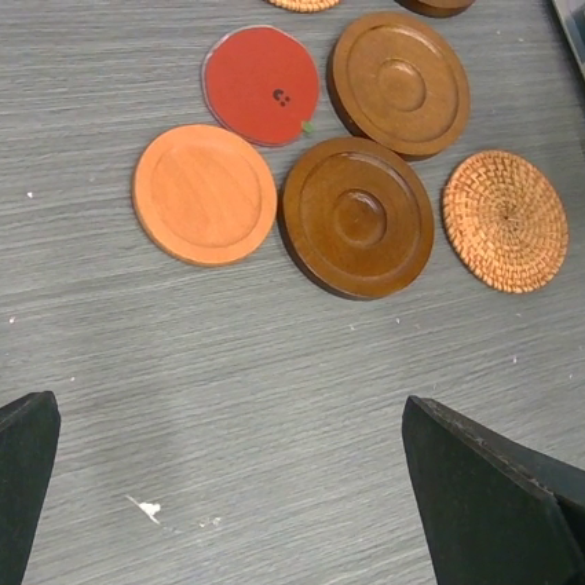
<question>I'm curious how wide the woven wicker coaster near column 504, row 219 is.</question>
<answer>10.6 centimeters.</answer>
